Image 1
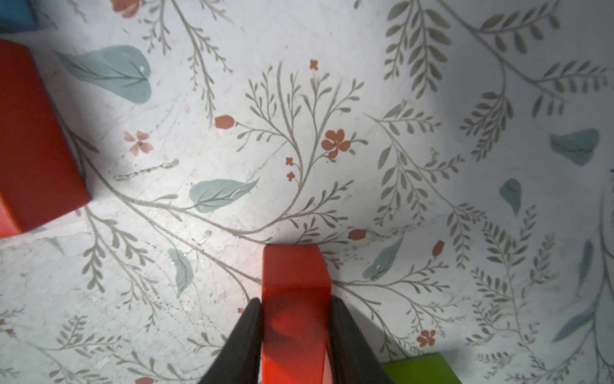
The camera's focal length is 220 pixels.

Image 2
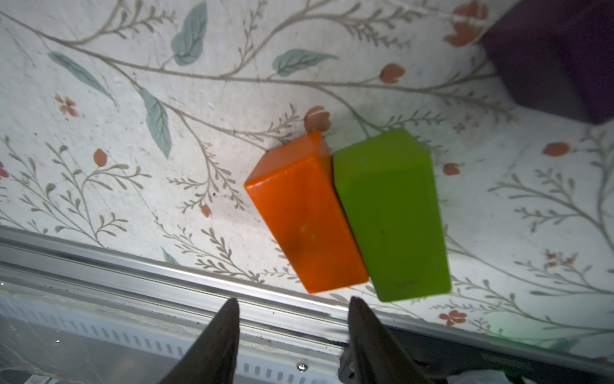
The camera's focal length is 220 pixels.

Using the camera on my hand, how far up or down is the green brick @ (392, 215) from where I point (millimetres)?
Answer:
up: 46 millimeters
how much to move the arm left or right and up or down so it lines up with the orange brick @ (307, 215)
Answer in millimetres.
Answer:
right: 3 millimeters / up: 44 millimeters
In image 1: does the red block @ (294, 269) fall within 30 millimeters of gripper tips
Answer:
yes
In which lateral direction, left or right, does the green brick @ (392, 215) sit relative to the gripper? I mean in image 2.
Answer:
right
